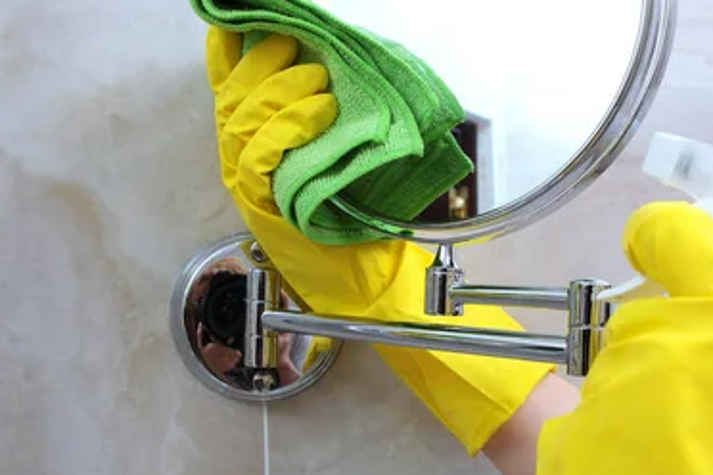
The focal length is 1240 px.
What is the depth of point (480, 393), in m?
0.623
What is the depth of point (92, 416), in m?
0.663
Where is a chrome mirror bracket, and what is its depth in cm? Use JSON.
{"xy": [321, 336], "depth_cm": 62.1}
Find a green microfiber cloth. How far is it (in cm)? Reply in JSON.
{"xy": [368, 123], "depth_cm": 56.3}
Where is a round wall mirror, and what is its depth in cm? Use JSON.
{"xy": [501, 0], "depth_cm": 60.9}
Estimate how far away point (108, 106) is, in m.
0.672
